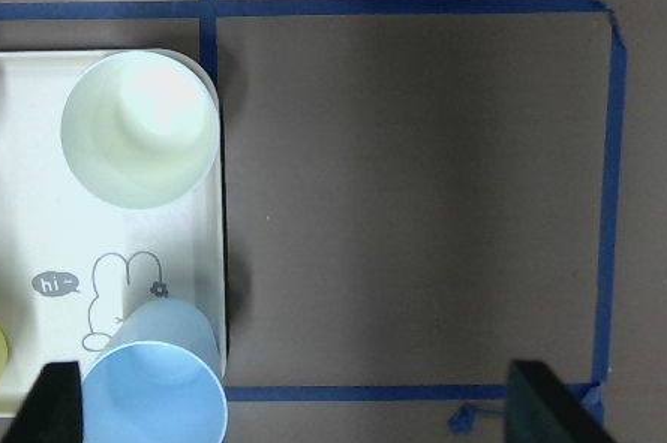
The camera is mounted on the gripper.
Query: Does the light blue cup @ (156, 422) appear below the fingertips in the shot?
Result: yes
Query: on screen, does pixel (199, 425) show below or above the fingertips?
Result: below
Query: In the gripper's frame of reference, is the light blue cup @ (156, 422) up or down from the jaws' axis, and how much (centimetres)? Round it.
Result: down 13 cm
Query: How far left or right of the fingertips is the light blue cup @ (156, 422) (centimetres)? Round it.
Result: left 6 cm
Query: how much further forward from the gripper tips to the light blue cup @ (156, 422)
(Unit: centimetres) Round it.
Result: 21 cm
